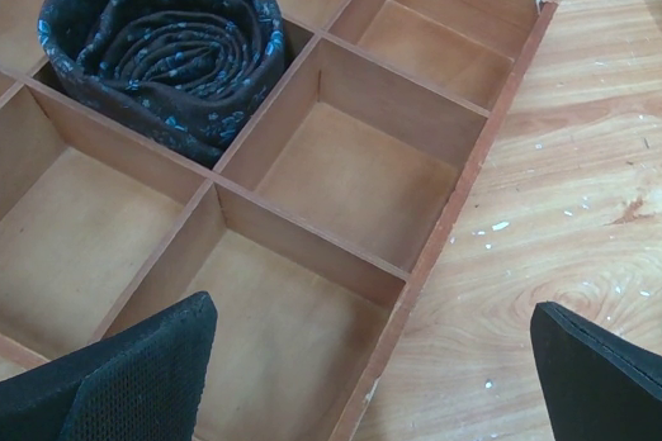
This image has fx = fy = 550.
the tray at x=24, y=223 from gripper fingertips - 175mm
